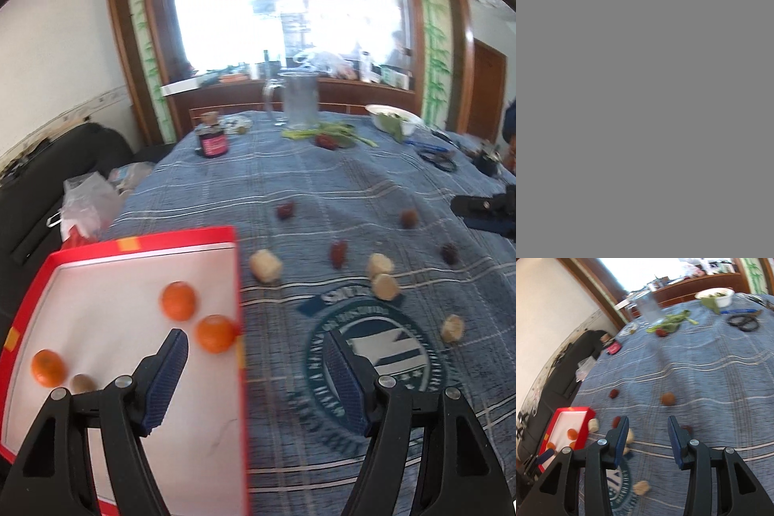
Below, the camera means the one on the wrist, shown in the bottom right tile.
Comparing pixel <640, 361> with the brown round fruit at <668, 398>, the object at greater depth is pixel <640, 361>.
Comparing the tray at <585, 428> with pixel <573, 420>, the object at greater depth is pixel <573, 420>.
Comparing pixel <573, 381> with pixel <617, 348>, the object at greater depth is pixel <573, 381>.
